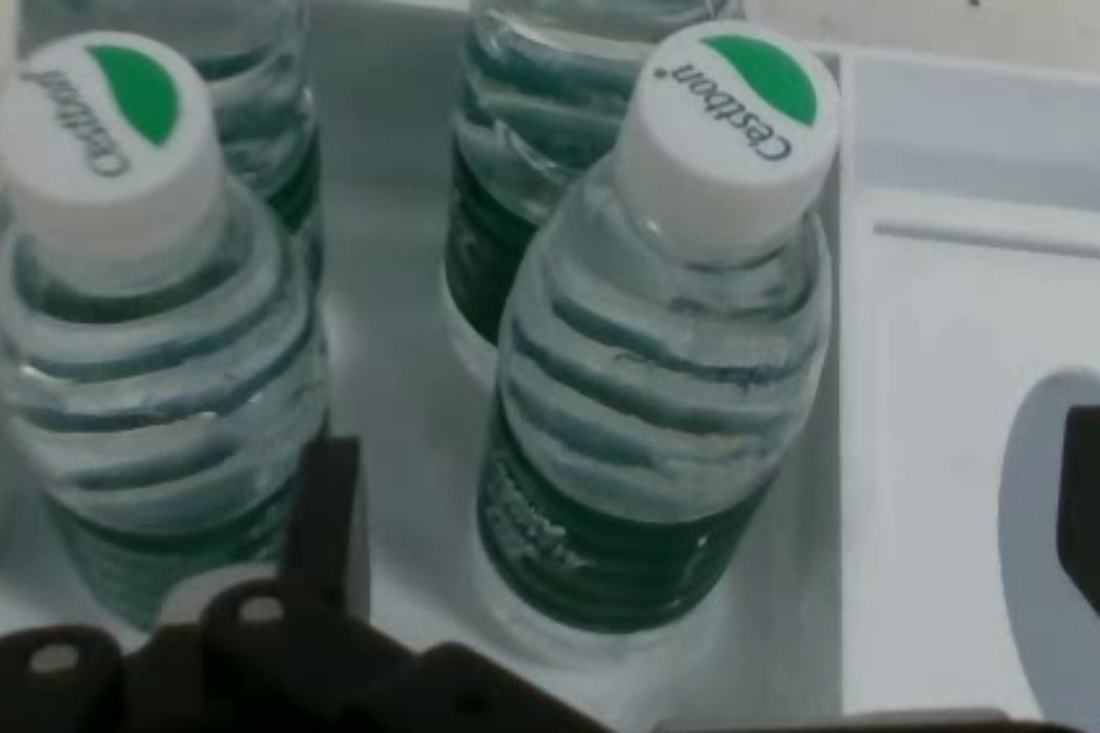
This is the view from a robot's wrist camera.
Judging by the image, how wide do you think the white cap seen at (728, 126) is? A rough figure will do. 3 centimetres.
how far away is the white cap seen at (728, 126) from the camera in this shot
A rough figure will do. 23 centimetres.
